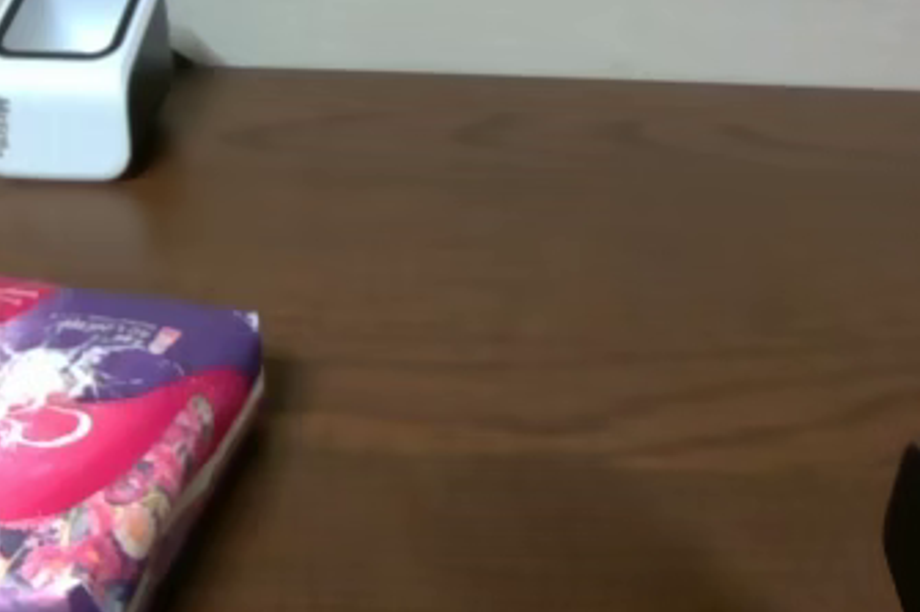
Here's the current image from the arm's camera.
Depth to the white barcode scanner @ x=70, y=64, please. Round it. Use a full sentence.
The white barcode scanner @ x=70, y=64 is at a depth of 45 cm.
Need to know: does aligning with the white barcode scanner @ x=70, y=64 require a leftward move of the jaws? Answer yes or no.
yes
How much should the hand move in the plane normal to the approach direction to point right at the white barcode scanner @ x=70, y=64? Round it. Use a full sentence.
In the gripper's frame, pointing the fingers straight at the white barcode scanner @ x=70, y=64 calls for a shift of 18 cm left and 5 cm down.
